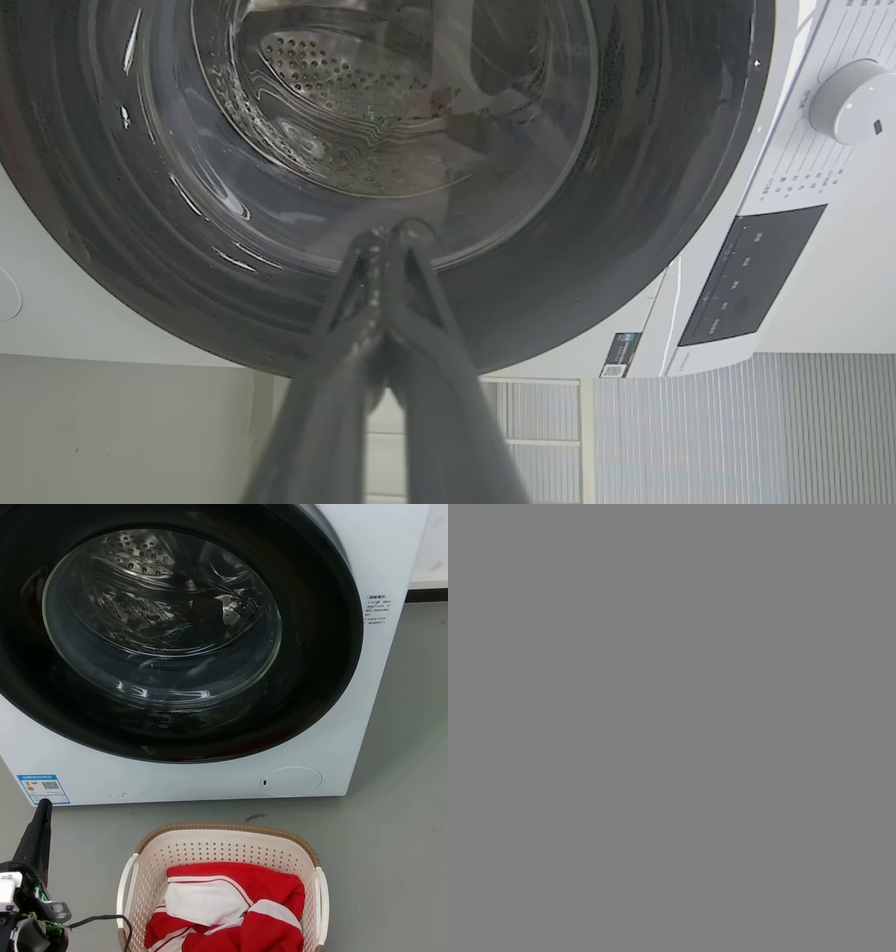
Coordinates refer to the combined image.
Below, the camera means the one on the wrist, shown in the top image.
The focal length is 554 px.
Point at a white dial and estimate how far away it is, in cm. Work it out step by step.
Position in the image: (857, 103)
Edges: (833, 140), (873, 60)
Size in the image = √((873 - 833)² + (140 - 60)²) = 89 px
Actual size ≈ 5.7 cm
Distance from the camera = focal length × actual size / size in the image = 554 × 5.7 / 89 = 35.5 cm
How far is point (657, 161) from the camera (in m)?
0.36
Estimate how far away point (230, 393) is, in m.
1.49
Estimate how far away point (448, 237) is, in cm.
44.8
